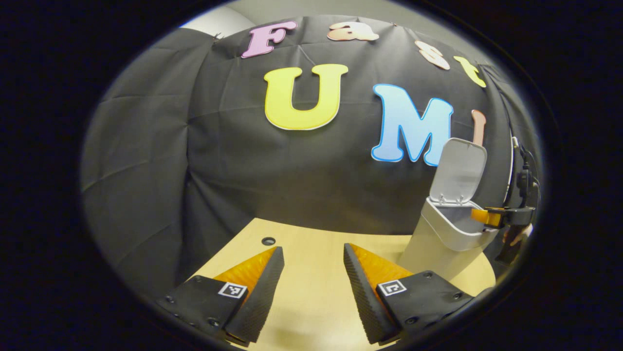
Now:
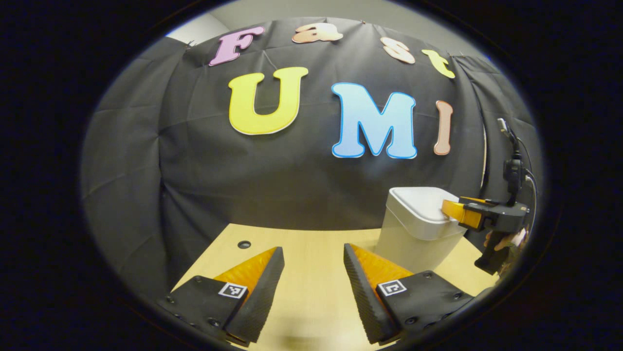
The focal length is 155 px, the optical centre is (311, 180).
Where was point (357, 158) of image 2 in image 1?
[395, 163]
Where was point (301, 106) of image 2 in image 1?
[341, 104]
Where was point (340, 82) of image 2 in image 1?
[381, 83]
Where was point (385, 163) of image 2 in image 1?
[422, 170]
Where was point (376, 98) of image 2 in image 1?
[416, 103]
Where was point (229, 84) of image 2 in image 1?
[265, 76]
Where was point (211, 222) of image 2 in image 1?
[236, 215]
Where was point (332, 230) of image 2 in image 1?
[360, 233]
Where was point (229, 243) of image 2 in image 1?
[252, 239]
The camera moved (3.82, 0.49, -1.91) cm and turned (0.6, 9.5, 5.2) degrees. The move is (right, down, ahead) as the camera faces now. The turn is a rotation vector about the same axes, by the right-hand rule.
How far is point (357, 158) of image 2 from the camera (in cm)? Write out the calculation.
In image 1: (395, 163)
Lens distortion: too large to triangulate
Depth ≈ 59.6 cm
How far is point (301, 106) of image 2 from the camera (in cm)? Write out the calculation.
In image 1: (341, 104)
Lens distortion: too large to triangulate
Depth ≈ 55.2 cm
